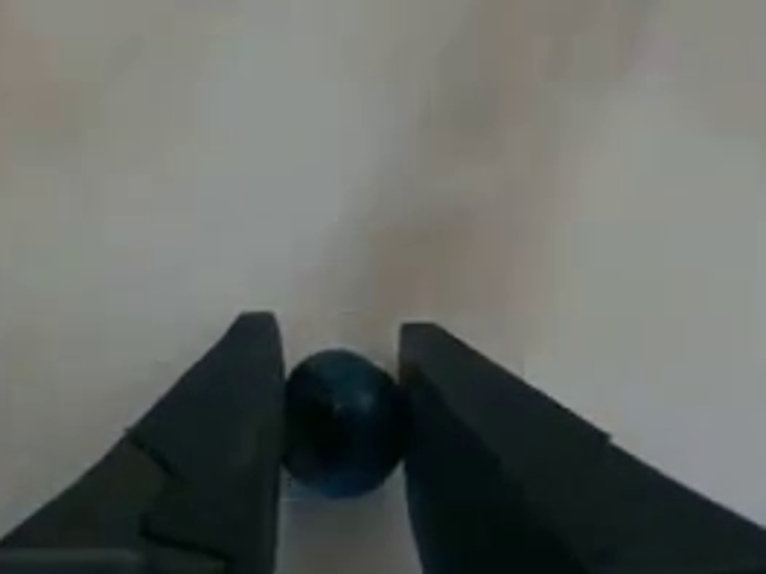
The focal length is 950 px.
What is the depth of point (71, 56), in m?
0.123
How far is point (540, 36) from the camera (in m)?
0.137
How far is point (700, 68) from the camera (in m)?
0.140
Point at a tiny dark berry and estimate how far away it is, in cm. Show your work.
Position in the image: (339, 412)
Endpoints: (343, 499), (348, 351)
Apparent span = √((348 - 343)² + (499 - 351)²) = 148 px
True span ≈ 1.5 cm
Depth = focal length × true span / apparent span = 950 × 1.5 / 148 = 9.6 cm
